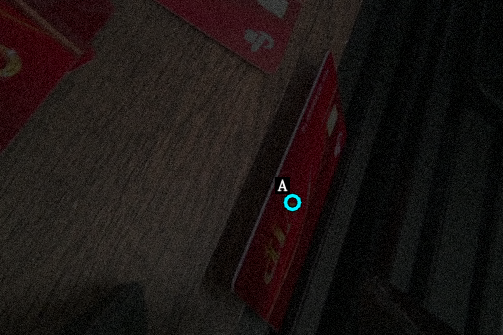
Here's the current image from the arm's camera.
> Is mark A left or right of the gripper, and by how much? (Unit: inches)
right by 0.5 in
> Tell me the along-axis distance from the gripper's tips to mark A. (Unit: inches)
approximately 1.6 in
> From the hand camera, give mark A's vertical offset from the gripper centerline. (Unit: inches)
up by 0.2 in
